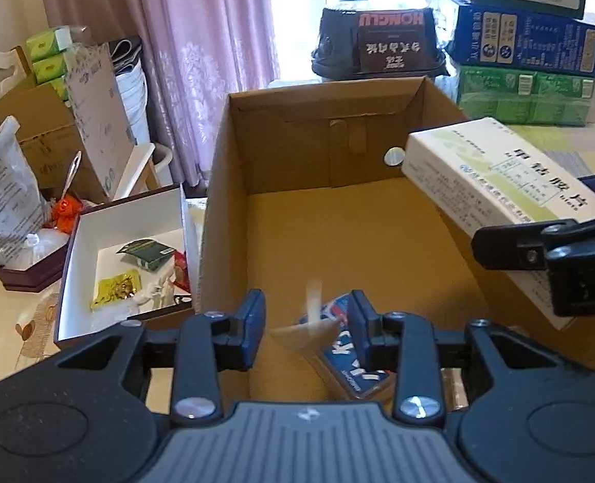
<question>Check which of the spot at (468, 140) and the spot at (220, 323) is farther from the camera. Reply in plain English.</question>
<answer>Depth comparison of the spot at (468, 140) and the spot at (220, 323): the farther is the spot at (468, 140).</answer>
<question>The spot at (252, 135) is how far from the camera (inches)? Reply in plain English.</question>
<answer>The spot at (252, 135) sits 15.0 inches from the camera.</answer>
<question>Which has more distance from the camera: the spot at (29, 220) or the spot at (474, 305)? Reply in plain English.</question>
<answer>Measured from the camera, the farther of the spot at (474, 305) and the spot at (29, 220) is the spot at (29, 220).</answer>
